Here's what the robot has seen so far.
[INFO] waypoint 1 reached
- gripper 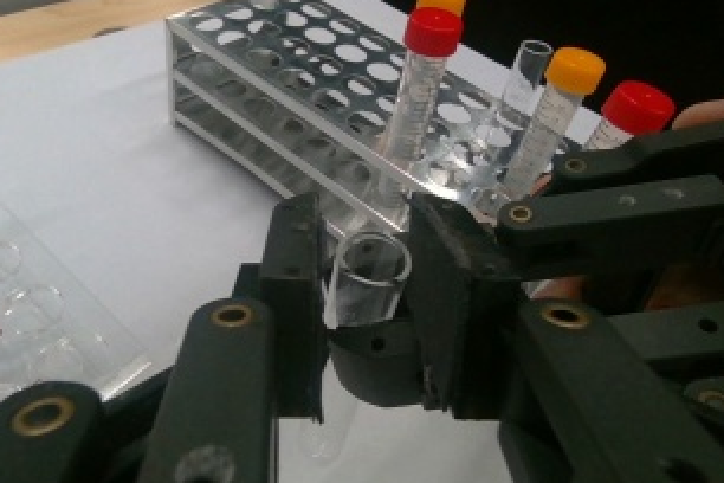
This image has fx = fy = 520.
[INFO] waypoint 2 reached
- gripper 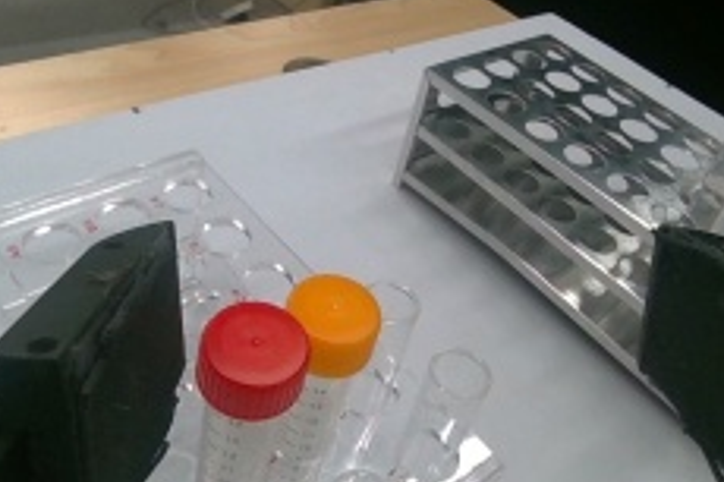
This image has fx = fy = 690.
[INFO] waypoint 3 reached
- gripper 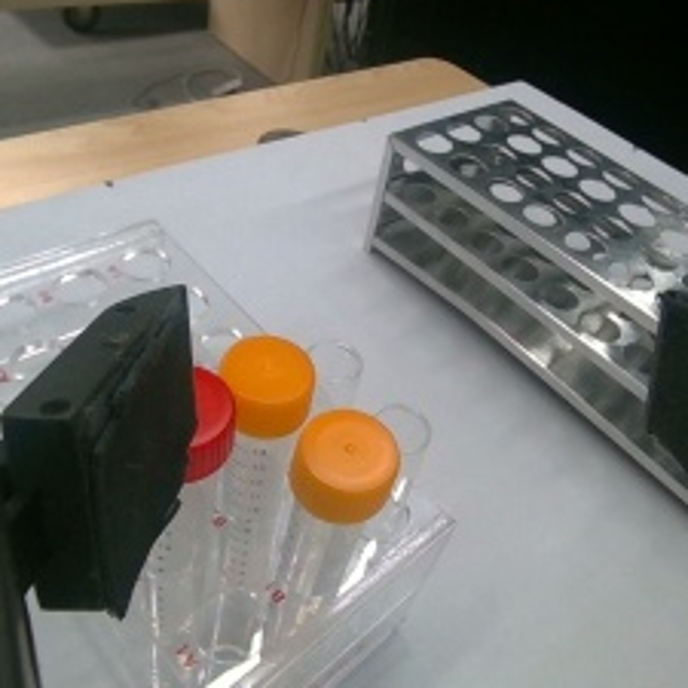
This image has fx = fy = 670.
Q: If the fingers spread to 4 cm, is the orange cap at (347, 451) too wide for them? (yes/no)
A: No
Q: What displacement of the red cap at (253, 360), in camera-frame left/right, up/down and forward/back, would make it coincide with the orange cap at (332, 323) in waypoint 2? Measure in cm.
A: 1.4 to the right, 0.5 up, 1.8 forward
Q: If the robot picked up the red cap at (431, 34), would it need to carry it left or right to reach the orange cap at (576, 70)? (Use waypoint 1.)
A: right
